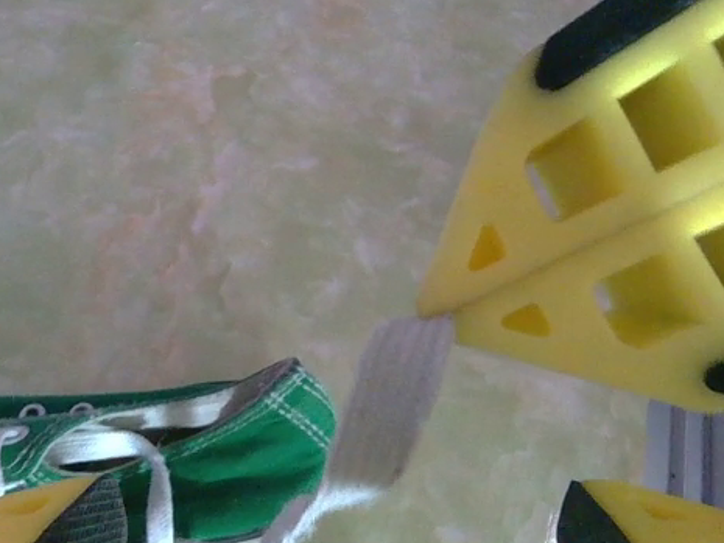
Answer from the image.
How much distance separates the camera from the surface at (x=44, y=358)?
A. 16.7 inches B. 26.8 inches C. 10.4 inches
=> C.
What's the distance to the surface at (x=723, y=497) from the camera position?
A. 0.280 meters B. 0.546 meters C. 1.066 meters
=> A.
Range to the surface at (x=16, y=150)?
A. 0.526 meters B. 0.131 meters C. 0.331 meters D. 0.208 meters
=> C.
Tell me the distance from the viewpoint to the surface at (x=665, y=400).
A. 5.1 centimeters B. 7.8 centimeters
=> B.
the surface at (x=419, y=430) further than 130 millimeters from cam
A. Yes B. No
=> B.
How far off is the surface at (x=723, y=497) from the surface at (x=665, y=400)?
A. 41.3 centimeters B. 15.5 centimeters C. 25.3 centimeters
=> C.
